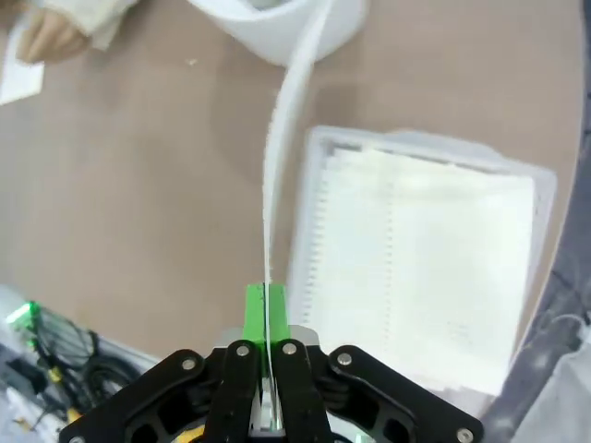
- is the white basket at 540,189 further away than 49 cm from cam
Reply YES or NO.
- NO
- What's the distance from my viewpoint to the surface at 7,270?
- around 46.5 cm
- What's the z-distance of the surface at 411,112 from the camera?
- around 29.5 cm
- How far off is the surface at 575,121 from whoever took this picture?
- around 25.7 cm
